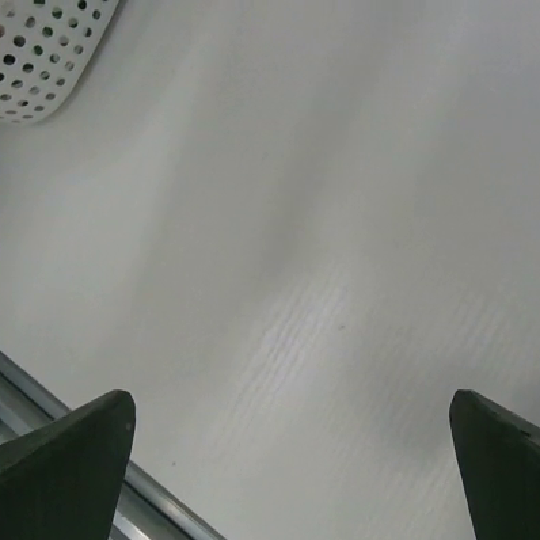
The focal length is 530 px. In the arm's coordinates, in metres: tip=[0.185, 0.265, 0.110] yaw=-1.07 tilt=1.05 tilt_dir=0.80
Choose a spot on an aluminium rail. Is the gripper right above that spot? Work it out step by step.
Aluminium rail: pixel (183, 529)
Spot straight below the gripper: (393, 397)
Offset right in the image ~ -0.120 m
Offset up in the image ~ -0.073 m
Image right, in the arm's axes = (cos(yaw), sin(yaw)) = (cos(-1.07), sin(-1.07)) = (0.480, -0.877)
Image up, in the arm's axes = (-sin(yaw), cos(yaw)) = (0.877, 0.480)
Move = offset right * image right + offset up * image up = -0.120 * (0.480, -0.877) + (-0.073) * (0.877, 0.480) = (-0.122, 0.070) m
Target = tip + move = (0.185, 0.265) + (-0.122, 0.070) = (0.063, 0.335) m
Distance to move = sqrt((-0.122)**2 + 0.070**2) = 0.141 m
Lined up (within 0.02 m)? 0.141 >= 0.02, so no
